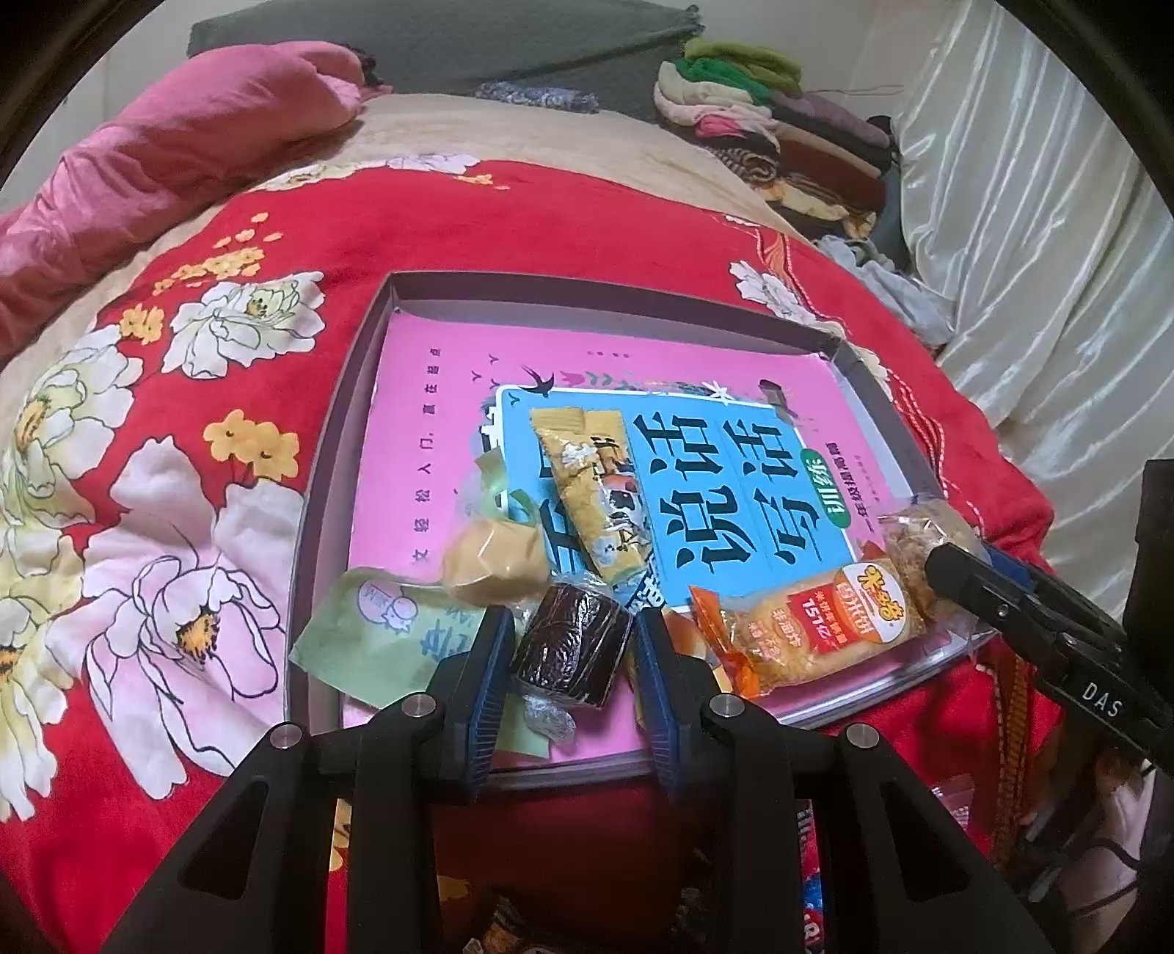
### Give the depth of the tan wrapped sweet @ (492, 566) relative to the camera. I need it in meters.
Maybe 0.128 m.

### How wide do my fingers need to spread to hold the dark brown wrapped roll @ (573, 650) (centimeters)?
About 2.7 cm across.

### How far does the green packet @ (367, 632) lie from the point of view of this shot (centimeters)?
It's about 11.5 cm away.

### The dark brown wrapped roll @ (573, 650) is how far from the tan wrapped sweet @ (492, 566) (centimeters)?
I get 3.4 cm.

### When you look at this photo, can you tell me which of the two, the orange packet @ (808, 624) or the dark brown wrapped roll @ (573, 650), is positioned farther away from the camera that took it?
Probably the orange packet.

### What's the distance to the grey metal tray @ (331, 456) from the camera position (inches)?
5.6 in, roughly.

